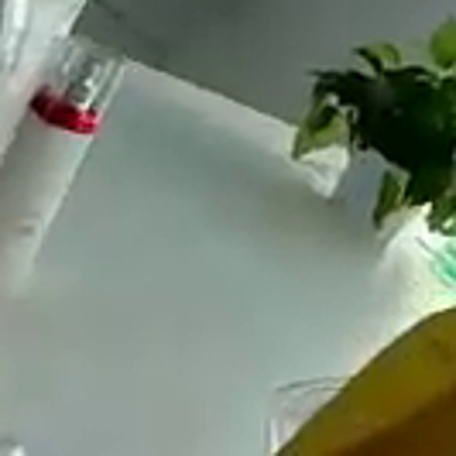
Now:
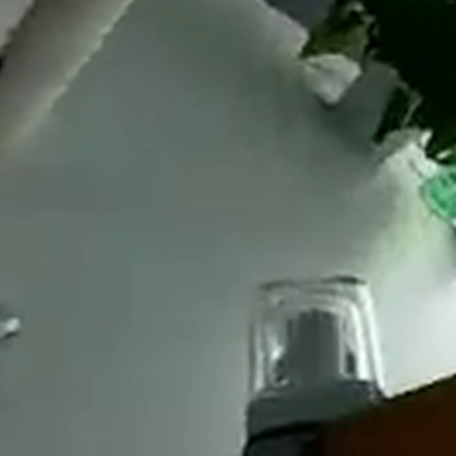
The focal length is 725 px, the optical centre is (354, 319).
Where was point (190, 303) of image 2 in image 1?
[195, 414]
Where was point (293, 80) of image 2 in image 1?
[288, 180]
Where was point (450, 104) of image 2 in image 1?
[441, 176]
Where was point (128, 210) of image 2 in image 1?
[127, 337]
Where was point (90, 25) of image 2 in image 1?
[55, 176]
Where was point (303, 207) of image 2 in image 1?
[304, 304]
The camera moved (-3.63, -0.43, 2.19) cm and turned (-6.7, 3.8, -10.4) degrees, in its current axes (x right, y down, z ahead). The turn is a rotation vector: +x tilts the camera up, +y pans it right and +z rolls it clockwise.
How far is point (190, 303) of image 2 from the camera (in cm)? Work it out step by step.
Same point in image 1: (195, 414)
Lens distortion: small
Corrected for the turn = (195, 414) rotated by (6.7, -3.8, 10.4) degrees = (138, 295)
Parallax in x = 138 − 190 = -52 px
Pixels from centre = 138 − 354 = -216 px
Depth = (focal length × move right − pixels from centre × move ahead) ÷ parallax = (725 × (-3.63) − (-216) × 2.19) ÷ (-52) = (-2631.75 − (-473.04)) ÷ (-52) = -2158.71 ÷ (-52) = 41.5 cm
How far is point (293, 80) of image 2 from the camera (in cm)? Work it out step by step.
Same point in image 1: (288, 180)
Lens distortion: too large to triangulate
Depth ≈ 106.9 cm
